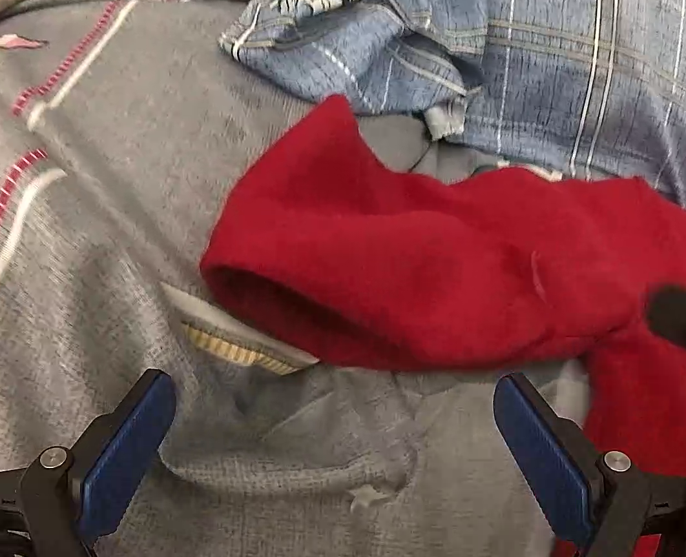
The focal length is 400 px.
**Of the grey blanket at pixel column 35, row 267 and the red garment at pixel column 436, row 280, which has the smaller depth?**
The grey blanket.

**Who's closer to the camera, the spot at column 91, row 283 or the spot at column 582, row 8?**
The spot at column 91, row 283.

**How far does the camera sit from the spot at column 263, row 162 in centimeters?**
Approx. 15.1 centimetres.

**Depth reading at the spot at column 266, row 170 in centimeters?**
Approx. 14.9 centimetres.

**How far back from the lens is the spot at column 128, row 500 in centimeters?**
Approx. 7.1 centimetres.

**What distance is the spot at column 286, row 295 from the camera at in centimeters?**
Approx. 14.8 centimetres.

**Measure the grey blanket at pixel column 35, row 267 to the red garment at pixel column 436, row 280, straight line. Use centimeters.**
Approx. 13.9 centimetres.

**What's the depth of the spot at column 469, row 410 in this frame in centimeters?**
Approx. 16.1 centimetres.

